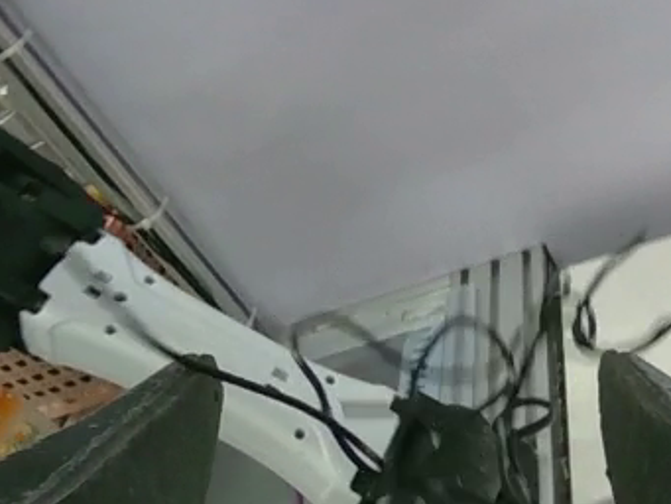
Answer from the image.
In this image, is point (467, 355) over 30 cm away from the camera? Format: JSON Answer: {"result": true}
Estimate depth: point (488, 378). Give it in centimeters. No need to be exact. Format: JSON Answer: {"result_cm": 65}
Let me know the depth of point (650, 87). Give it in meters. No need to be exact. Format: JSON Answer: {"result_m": 0.63}
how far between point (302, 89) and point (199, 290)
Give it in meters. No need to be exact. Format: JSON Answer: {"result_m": 0.23}
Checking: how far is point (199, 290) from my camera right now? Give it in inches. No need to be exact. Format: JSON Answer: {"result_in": 32}
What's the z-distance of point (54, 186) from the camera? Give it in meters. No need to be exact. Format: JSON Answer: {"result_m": 0.46}
